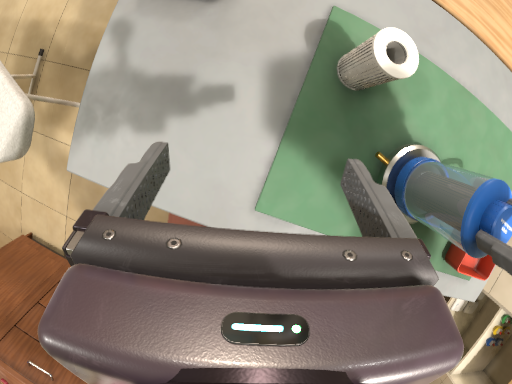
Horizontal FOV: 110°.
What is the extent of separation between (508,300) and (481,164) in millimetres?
1243

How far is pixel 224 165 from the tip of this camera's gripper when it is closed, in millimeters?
229

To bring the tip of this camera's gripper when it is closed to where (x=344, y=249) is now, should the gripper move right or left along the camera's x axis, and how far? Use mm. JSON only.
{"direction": "right", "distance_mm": 25}

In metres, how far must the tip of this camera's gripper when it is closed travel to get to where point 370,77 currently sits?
0.20

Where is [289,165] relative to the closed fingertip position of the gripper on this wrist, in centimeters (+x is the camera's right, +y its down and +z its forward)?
(4.7, -2.0, 21.7)

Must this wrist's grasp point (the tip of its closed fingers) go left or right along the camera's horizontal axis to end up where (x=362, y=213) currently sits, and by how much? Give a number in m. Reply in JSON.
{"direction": "right", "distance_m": 0.054}

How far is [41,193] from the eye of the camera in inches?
47.20

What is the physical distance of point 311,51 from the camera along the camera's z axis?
0.35 metres

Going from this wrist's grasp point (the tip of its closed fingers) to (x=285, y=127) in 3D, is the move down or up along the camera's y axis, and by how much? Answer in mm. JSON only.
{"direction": "up", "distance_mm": 75}

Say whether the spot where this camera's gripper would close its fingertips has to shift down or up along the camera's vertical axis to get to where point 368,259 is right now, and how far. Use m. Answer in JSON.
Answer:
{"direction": "down", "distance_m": 0.038}

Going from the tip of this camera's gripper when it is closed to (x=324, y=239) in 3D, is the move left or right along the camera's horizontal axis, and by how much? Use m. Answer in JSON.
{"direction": "right", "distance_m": 0.020}

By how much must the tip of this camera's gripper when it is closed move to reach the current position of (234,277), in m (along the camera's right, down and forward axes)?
(-0.006, 0.039, -0.099)

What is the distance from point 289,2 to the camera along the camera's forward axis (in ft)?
1.07

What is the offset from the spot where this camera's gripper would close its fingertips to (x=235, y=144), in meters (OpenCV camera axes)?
(-0.031, -0.051, 0.216)

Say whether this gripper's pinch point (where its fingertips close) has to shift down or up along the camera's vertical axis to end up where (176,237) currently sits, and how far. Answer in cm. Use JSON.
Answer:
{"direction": "down", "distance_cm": 3.1}

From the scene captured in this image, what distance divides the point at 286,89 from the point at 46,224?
1612mm

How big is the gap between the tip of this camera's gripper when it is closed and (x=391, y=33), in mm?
213

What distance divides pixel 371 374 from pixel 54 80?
162.0 centimetres

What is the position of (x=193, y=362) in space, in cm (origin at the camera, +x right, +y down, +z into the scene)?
(-1.2, 3.3, 4.4)

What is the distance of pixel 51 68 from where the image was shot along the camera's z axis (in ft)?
3.38
